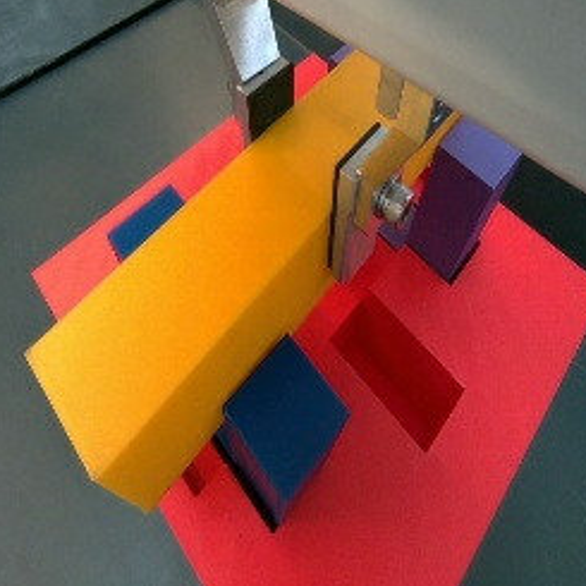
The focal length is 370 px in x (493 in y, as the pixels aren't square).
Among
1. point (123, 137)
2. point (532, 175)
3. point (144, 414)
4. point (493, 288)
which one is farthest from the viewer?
point (123, 137)

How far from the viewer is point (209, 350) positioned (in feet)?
0.32

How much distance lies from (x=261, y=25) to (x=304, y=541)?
0.15 metres

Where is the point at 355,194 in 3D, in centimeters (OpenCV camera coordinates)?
(1.8, -2.1, 10.6)

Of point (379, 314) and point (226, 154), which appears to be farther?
point (226, 154)

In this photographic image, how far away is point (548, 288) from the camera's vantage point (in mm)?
210

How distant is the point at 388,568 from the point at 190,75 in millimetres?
354

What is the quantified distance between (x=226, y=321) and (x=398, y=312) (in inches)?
4.90

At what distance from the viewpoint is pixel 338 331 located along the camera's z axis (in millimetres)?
214

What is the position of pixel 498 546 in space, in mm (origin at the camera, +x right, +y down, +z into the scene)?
(114, 106, 207)

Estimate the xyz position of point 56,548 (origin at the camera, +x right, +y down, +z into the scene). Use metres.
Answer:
(-0.129, 0.104, 0.198)

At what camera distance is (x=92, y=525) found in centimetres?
20.3

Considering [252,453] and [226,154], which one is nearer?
[252,453]

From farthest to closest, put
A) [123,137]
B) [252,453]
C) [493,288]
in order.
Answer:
[123,137] > [493,288] > [252,453]

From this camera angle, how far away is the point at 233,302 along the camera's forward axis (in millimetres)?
104

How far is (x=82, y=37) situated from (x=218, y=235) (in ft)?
1.21

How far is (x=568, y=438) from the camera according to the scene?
23.2 cm

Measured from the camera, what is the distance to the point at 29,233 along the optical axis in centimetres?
28.2

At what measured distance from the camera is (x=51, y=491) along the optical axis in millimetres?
209

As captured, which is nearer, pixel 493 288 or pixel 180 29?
pixel 493 288

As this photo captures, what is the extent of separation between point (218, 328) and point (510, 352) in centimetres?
16.2

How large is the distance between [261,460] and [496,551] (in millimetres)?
166

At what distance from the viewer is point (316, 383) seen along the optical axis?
0.412 feet
